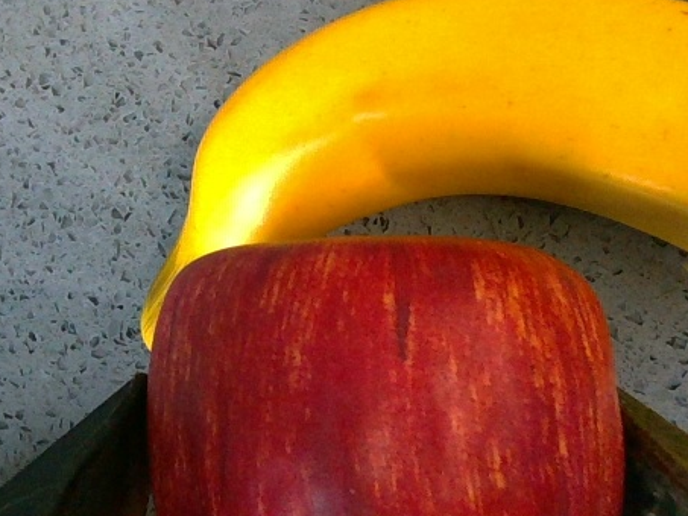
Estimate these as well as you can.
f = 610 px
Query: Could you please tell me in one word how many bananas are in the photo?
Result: One
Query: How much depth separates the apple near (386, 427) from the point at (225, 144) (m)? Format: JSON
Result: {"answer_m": 0.050}
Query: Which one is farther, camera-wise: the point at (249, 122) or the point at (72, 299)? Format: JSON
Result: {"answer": "point at (72, 299)"}
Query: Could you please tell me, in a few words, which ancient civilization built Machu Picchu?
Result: The Inca civilization
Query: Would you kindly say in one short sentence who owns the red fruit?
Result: I'm afraid I can't tell from the photo who owns it.
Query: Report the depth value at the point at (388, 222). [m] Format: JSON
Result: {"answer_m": 0.142}
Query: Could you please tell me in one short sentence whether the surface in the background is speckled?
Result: Yes, the grey surface is speckled.
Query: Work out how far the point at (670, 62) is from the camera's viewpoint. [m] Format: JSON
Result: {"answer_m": 0.098}
